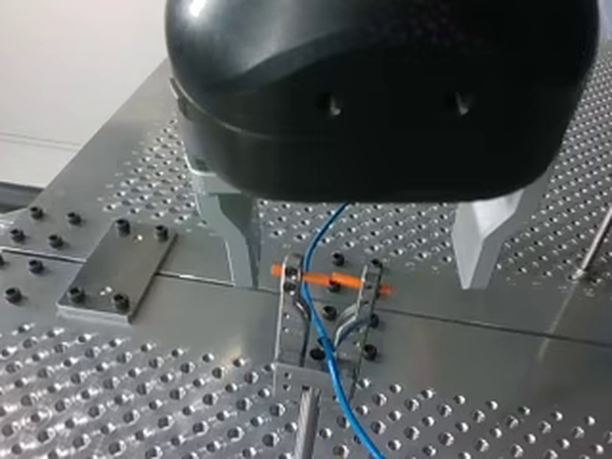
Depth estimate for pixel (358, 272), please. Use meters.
0.447 meters
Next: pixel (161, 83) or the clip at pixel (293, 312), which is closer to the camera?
The clip at pixel (293, 312)
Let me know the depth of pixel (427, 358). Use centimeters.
38.3 centimeters
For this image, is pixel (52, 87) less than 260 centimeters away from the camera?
Yes
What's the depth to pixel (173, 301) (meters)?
0.407 meters
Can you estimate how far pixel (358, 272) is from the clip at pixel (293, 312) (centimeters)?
24.7 centimeters
